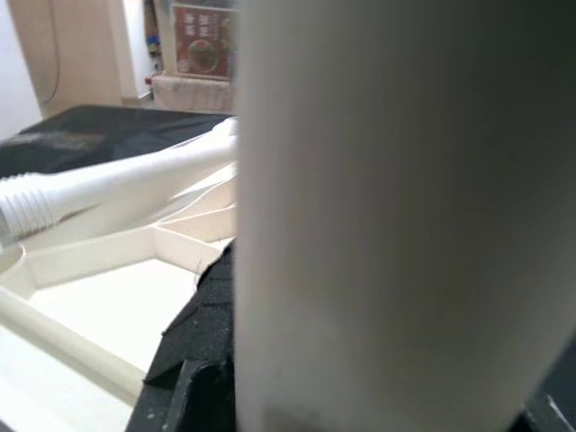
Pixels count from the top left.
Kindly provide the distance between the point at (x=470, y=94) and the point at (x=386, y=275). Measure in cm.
2.5 cm
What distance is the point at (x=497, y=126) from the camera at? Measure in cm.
4.1 cm
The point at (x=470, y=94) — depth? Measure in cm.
4.0 cm
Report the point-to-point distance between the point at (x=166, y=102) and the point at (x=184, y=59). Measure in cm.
12.5 cm
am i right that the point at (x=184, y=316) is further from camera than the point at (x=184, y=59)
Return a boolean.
false
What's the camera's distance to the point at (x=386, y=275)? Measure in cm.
4.9 cm
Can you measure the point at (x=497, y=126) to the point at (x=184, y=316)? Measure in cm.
6.2 cm
